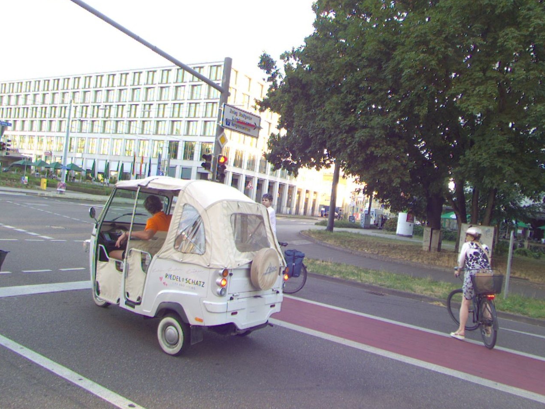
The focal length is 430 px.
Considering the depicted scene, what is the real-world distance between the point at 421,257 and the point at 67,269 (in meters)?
13.3

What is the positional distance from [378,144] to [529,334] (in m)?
7.60

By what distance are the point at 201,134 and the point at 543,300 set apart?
64.4m

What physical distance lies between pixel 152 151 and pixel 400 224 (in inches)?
2093

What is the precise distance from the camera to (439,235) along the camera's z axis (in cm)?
1901

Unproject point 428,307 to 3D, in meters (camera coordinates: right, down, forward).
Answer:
(3.38, 2.14, 9.08)

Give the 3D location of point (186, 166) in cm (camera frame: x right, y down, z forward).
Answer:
(-1439, -613, 7226)

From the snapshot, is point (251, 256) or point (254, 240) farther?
point (254, 240)

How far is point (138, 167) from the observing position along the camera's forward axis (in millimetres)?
78828

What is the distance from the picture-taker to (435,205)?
21191 mm

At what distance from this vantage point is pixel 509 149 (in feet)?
37.9

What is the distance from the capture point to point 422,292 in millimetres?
10213

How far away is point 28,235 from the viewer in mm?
12653

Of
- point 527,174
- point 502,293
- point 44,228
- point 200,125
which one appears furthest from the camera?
point 200,125

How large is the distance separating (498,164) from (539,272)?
573 centimetres

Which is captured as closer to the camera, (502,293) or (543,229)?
(502,293)

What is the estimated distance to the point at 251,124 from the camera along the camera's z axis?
15356 mm

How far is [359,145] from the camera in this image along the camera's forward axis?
14.6m

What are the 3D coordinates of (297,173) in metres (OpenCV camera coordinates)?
(1.18, -1.39, 19.60)

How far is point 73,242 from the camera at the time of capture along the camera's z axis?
1235 centimetres

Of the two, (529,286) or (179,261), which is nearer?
(179,261)

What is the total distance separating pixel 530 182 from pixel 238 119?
9.35 meters

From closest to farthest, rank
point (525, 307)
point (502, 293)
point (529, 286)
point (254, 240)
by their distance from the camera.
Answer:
point (254, 240)
point (502, 293)
point (525, 307)
point (529, 286)
